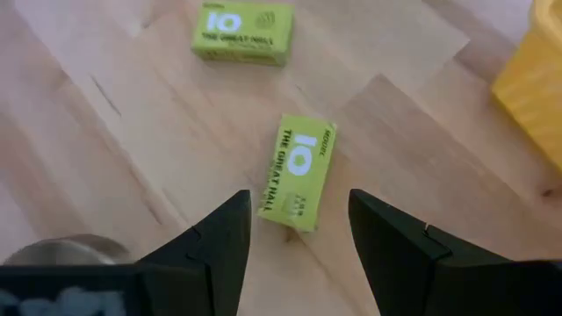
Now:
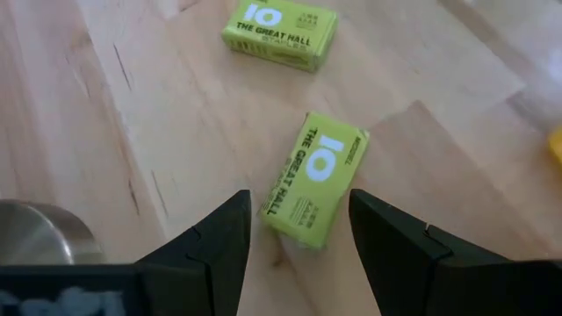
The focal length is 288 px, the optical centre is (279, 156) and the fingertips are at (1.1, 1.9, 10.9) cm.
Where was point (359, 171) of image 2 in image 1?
[339, 150]
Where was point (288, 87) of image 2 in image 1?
[261, 84]
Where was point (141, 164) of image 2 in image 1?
[152, 183]
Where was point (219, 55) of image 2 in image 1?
[192, 66]
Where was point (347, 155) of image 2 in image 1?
[320, 148]
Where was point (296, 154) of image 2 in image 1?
[277, 156]
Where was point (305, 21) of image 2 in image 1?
[263, 20]
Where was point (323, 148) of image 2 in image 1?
[299, 146]
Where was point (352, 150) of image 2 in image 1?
[324, 142]
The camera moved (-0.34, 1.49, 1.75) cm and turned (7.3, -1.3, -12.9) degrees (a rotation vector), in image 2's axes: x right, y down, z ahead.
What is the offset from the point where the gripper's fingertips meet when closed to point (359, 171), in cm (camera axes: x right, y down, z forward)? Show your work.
In image 1: (339, 150)
Lens distortion: small
With the camera's turn undone = (339, 150) rotated by (-7.3, 1.3, 12.9) degrees = (342, 201)
Shift in y = 201 − 171 = 30 px
Pixels from centre = 201 − 156 = 45 px
Depth = (focal length × move down − pixels from centre × move ahead) / shift = (288 × 1.49 − 45 × 1.75) / 30 = (429.12 − 78.75) / 30 = 350.37 / 30 = 11.7 cm
Right of the camera = (x − centre x) × depth / focal length = (359 − 279) × 11.7 / 288 = 3.2 cm
Down from the camera = (y − centre y) × depth / focal length = (171 − 156) × 11.7 / 288 = 0.6 cm
Offset = (right, down, depth) − fingertips = (3.2, 0.6, 11.7) − (1.1, 1.9, 10.9) = (2.1, -1.3, 0.8) cm
Would closing now pinch that exact spot? maybe
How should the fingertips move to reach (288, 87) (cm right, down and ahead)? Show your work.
In image 1: (261, 84)
Lens distortion: small
With the camera's turn undone = (261, 84) rotated by (-7.3, 1.3, 12.9) degrees = (280, 120)
Shift in y = 120 − 87 = 33 px
Pixels from centre = 120 − 156 = -36 px
Depth = (focal length × move down − pixels from centre × move ahead) / shift = (288 × 1.49 − (-36) × 1.75) / 33 = (429.12 − (-63)) / 33 = 492.12 / 33 = 14.9 cm
Right of the camera = (x − centre x) × depth / focal length = (288 − 279) × 14.9 / 288 = 0.5 cm
Down from the camera = (y − centre y) × depth / focal length = (87 − 156) × 14.9 / 288 = -3.6 cm
Offset = (right, down, depth) − fingertips = (0.5, -3.6, 14.9) − (1.1, 1.9, 10.9) = (-0.6, -5.5, 4.0) cm
Would closing now pinch that exact spot? no
